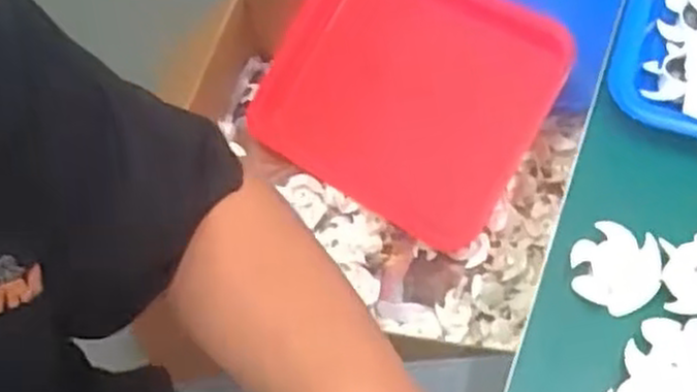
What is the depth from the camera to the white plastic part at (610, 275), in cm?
40.6
